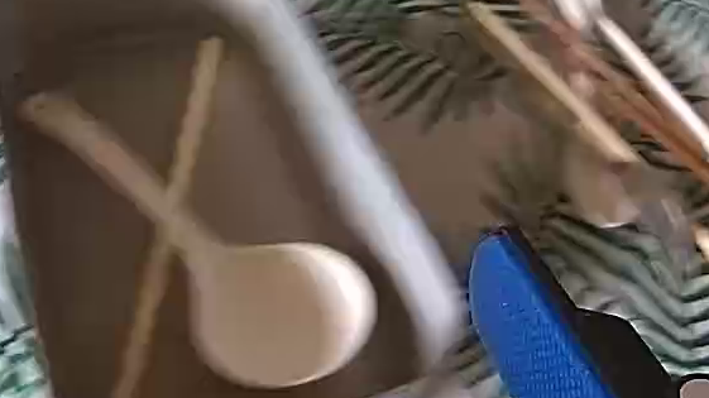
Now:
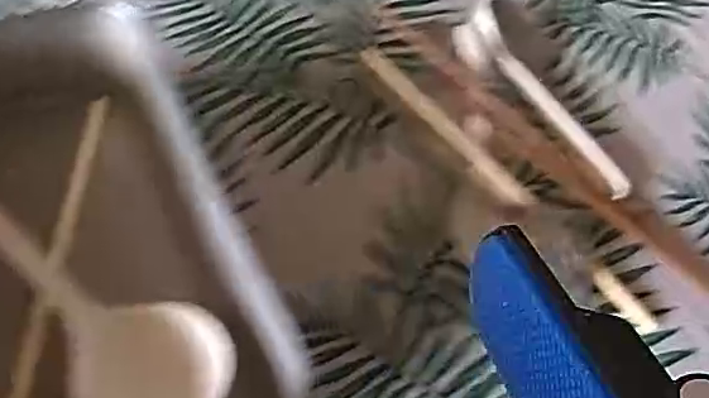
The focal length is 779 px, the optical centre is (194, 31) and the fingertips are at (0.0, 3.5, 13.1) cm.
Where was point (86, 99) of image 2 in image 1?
[195, 38]
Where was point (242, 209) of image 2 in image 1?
[378, 147]
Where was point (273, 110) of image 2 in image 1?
[381, 58]
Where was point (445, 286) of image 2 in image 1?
[558, 240]
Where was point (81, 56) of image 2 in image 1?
out of view
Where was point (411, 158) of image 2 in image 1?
[520, 113]
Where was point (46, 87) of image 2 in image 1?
[148, 25]
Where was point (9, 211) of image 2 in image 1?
[126, 144]
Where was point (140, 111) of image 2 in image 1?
[255, 52]
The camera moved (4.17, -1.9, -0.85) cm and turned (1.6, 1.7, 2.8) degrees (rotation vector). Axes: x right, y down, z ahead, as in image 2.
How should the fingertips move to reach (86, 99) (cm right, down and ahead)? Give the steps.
In image 1: (195, 38)
Lens distortion: small
Corrected for the turn = (195, 38) rotated by (-1.6, -1.7, -2.8) degrees = (173, 60)
Parallax in x = 173 − 86 = 87 px
Pixels from centre = 173 − 194 = -21 px
Depth = (focal length × move right − pixels from centre × move ahead) ÷ parallax = (779 × 4.17 − (-21) × (-0.85)) ÷ 87 = (3248.43 − 17.85) ÷ 87 = 3230.58 ÷ 87 = 37.1 cm
Right of the camera = (x − centre x) × depth ÷ focal length = (86 − 194) × 37.1 ÷ 779 = -5.1 cm
Down from the camera = (y − centre y) × depth ÷ focal length = (99 − 31) × 37.1 ÷ 779 = 3.2 cm
From the fingertips = (right, down, depth) − fingertips = (-5.1, 3.2, 37.1) − (0.0, 3.5, 13.1) = (-5.1, -0.3, 24.0) cm
Would closing now pinch that exact spot? no
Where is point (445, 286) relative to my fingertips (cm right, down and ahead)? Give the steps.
In image 1: (558, 240)
Lens distortion: too large to triangulate
Depth ≈ 29.9 cm
Right of the camera ≈ 10.4 cm
Down from the camera ≈ 10.6 cm
From the fingertips = (right, down, depth) − fingertips = (10.4, 10.6, 29.9) − (0.0, 3.5, 13.1) = (10.4, 7.1, 16.8) cm
Would closing now pinch that exact spot? no
